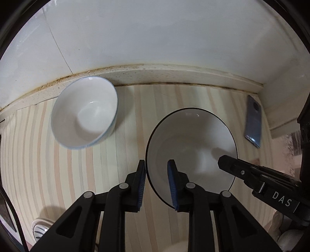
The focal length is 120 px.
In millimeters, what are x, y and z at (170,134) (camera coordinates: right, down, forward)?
(17, 3, 137)

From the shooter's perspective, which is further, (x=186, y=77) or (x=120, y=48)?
(x=186, y=77)

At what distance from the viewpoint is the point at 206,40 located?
153 millimetres

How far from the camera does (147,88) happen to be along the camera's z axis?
245mm

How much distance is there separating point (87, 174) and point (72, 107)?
0.134m

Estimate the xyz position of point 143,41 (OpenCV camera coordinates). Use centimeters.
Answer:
(-2.0, -15.1, 15.6)

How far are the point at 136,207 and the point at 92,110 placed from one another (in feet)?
0.697

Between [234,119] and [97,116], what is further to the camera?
[234,119]

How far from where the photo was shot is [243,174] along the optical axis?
0.090 meters

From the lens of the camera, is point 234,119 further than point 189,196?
Yes

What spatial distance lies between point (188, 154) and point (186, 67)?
0.616ft

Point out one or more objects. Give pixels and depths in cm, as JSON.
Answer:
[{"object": "speckled ledge", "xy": [155, 73], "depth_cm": 23.0}, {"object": "blue-grey phone", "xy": [254, 122], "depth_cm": 26.0}, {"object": "striped counter", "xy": [126, 126], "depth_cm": 21.6}]

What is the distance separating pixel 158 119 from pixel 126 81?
0.363 ft

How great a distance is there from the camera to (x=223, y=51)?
0.173m

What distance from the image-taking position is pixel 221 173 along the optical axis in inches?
5.05

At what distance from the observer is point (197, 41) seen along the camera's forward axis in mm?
158

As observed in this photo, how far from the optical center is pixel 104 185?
0.181m

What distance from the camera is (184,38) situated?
0.154 metres
